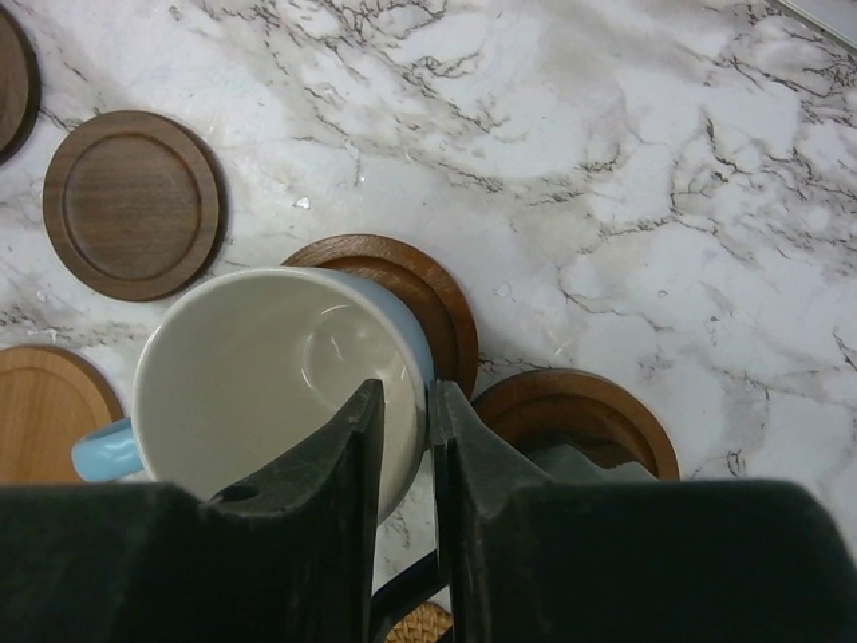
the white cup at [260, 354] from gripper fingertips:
7.4 centimetres
